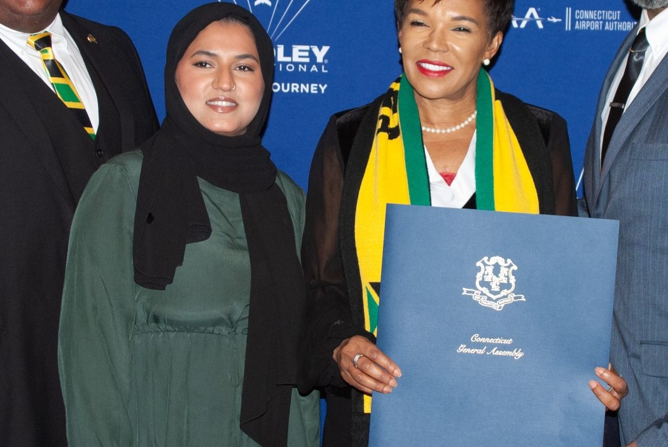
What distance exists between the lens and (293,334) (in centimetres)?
218

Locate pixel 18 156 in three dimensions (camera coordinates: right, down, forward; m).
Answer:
(-0.85, -0.18, 2.31)

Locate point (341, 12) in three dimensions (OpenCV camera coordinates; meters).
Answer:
(0.03, -0.82, 3.24)

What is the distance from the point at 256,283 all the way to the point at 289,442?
1.41 ft

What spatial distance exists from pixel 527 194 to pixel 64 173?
125 centimetres

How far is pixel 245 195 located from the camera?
220 centimetres

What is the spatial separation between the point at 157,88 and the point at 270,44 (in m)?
1.27

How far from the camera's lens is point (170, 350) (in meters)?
2.10

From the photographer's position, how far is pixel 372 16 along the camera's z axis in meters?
3.24

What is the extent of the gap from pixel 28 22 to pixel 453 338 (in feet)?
5.00

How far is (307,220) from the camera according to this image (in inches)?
91.3

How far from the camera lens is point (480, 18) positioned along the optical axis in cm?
220

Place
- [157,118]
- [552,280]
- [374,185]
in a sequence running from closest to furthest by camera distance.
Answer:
[552,280]
[374,185]
[157,118]

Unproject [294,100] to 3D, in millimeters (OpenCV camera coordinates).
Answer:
(-155, -487, 3333)

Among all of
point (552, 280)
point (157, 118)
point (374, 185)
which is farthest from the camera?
point (157, 118)

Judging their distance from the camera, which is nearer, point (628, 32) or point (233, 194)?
point (233, 194)

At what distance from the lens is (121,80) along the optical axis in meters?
2.64

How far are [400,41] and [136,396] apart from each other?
3.68 feet

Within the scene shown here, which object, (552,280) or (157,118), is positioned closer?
(552,280)

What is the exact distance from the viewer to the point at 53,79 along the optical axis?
8.13 ft

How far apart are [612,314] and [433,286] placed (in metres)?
0.41

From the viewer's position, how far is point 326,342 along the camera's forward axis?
7.11ft
